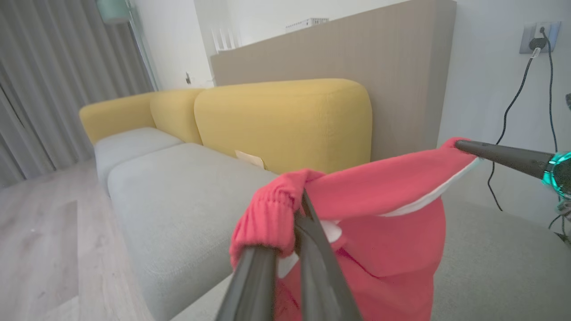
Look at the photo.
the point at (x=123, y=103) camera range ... 7.2 feet.
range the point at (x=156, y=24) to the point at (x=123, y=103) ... 2.8 feet.
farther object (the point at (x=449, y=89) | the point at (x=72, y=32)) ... The point at (x=72, y=32).
